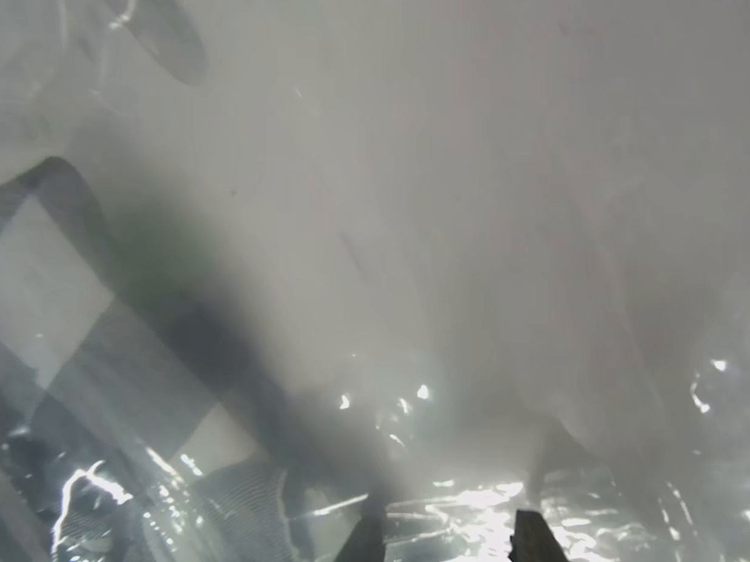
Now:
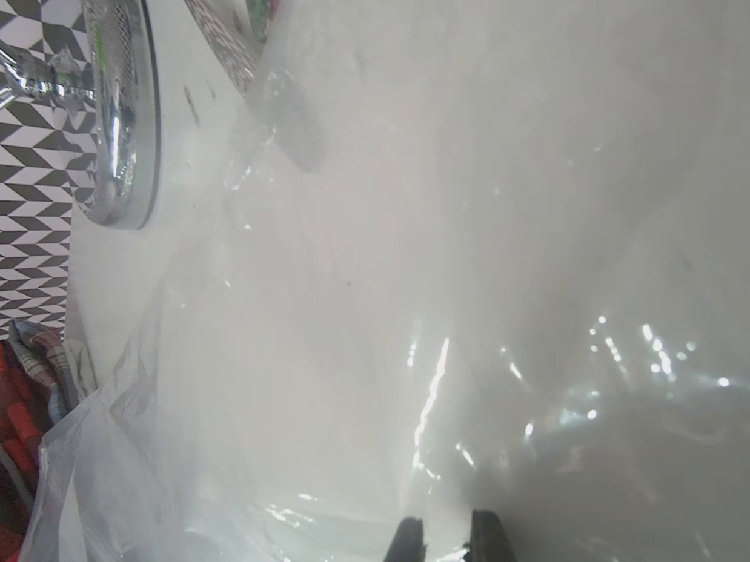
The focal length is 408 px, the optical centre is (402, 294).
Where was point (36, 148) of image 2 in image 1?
out of view
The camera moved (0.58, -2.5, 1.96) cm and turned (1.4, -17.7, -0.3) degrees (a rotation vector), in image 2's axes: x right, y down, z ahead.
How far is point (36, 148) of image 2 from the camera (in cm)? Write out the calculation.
Match in image 1: out of view, so can't triangulate
Estimated depth ≈ 37.4 cm
